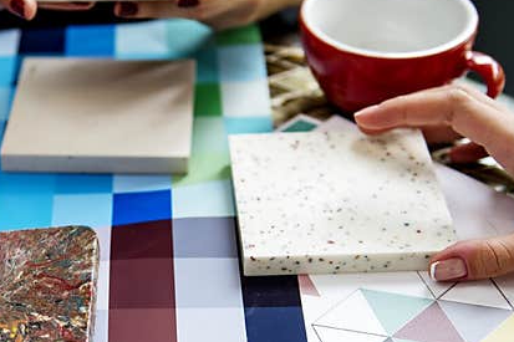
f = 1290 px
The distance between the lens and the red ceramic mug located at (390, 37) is 62.6 centimetres.
